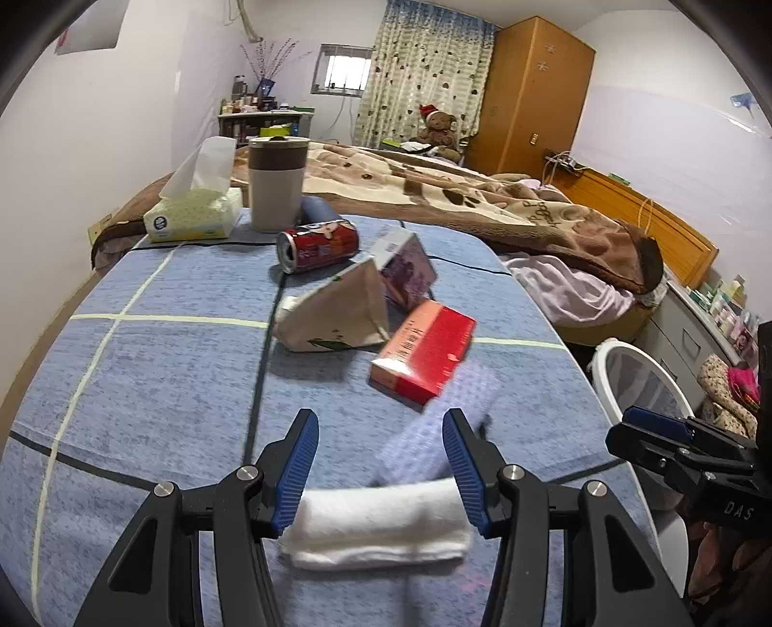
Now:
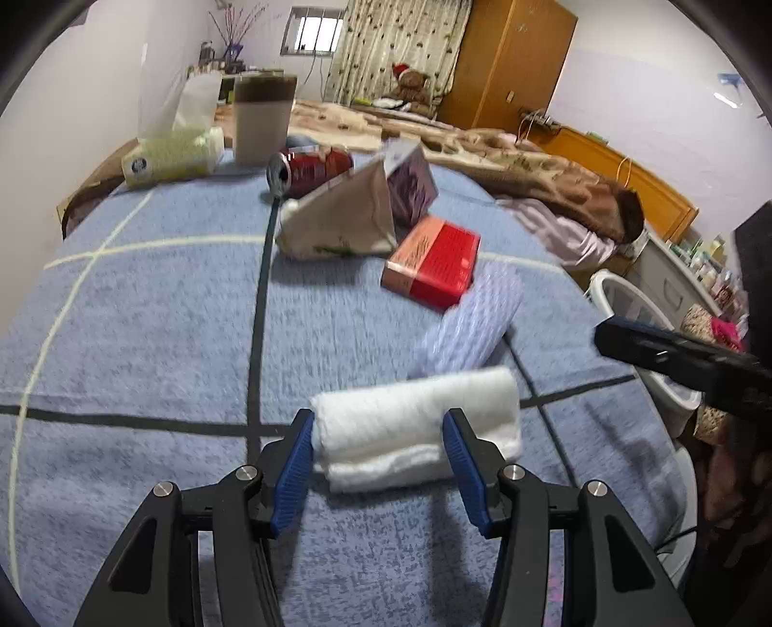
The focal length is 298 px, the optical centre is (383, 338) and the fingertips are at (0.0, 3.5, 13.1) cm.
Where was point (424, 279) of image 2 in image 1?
[408, 377]
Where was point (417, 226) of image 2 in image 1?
[412, 315]
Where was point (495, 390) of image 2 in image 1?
[443, 503]
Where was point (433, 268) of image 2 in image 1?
[417, 366]
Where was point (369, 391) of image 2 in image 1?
[331, 494]
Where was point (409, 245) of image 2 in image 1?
[400, 338]
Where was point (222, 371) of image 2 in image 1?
[221, 455]
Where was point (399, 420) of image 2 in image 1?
[349, 525]
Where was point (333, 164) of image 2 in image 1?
[339, 241]
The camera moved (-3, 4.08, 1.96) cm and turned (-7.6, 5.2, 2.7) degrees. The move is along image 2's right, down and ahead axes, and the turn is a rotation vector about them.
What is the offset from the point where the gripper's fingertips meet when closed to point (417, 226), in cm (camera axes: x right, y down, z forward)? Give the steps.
Same point in image 1: (412, 315)
Lens distortion: too large to triangulate
Depth: about 24.5 cm
Right of the camera: about 3.0 cm
Down from the camera: about -9.7 cm
Offset = (right, down, depth) - fingertips = (3.0, -9.7, 24.5) - (0.0, 3.5, 13.1) = (3.0, -13.2, 11.4) cm
Between the fingers? no
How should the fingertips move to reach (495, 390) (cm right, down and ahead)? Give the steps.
Same point in image 1: (443, 503)
Lens distortion: large, but it has little effect on this depth
Corrected for the turn = (443, 503) rotated by (7.6, -5.2, -2.7) degrees = (419, 451)
Shift in x = 419 - 495 = -76 px
Pixels from centre = 419 - 383 = 36 px
Depth = (focal length * move right - pixels from centre * move ahead) / shift = (298 * (-3) - 36 * 1.96) / (-76) = (-894 - 70.56) / (-76) = -964.56 / (-76) = 12.7 cm
Right of the camera: about 5.1 cm
Down from the camera: about 2.4 cm
Offset = (right, down, depth) - fingertips = (5.1, 2.4, 12.7) - (0.0, 3.5, 13.1) = (5.1, -1.1, -0.4) cm
Between the fingers? no
